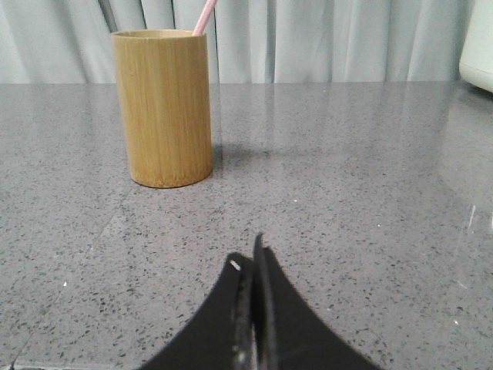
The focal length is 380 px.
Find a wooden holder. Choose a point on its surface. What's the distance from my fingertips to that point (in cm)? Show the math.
Where the fingertips would meet: pixel (253, 280), depth ≈ 11.7 cm
Wooden holder: pixel (162, 106), depth ≈ 31.4 cm
Forward = object depth - fingertip depth = 31.4 - 11.7 = 19.7 cm
Right of the fingertips ≈ -7.0 cm
Down from the fingertips ≈ -8.9 cm
Straight-line distance = √(forward² + right² + down²) = √(19.7² + (-7.0)² + (-8.9)²) = 22.7 cm
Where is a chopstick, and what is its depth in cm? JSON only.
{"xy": [204, 16], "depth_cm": 31.2}
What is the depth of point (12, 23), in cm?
71.4
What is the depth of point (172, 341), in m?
0.07
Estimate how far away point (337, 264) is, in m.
0.25
